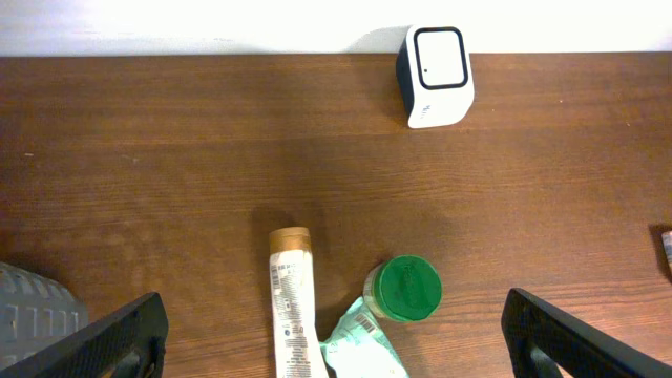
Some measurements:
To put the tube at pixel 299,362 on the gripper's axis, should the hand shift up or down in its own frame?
Go down.
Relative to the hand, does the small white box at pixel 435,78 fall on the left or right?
Right, no doubt.
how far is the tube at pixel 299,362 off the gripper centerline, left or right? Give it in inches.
Estimate: 1.5 inches to the left.
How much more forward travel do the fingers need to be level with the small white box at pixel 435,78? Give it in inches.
16.2 inches along the approach axis.
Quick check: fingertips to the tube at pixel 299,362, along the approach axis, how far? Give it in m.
Around 0.165 metres to go.
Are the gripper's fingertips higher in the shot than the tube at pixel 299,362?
Yes.
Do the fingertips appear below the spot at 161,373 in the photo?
No.
